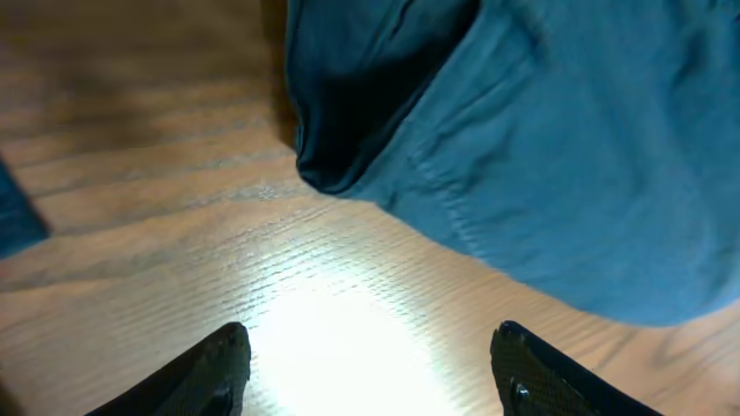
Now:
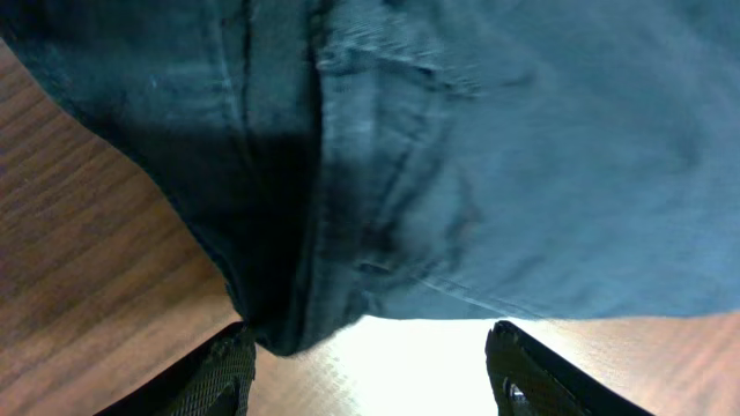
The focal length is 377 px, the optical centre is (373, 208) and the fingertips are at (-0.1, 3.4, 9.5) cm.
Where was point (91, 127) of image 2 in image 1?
out of view
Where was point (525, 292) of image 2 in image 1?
[493, 236]
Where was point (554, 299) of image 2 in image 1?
[506, 252]
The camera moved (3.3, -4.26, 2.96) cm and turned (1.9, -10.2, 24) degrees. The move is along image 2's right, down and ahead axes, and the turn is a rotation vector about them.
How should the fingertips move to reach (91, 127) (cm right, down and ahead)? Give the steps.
In image 1: out of view, so can't triangulate
Depth by eye ≈ 12.3 cm
Right of the camera = (x - centre x) × depth / focal length = (91 - 373) × 12.3 / 377 = -9.2 cm
Down from the camera = (y - centre y) × depth / focal length = (127 - 208) × 12.3 / 377 = -2.6 cm
Offset = (right, down, depth) - fingertips = (-9.2, -2.6, 12.3) - (-0.1, 3.4, 9.5) = (-9.1, -6.0, 2.8) cm
Between the fingers? no
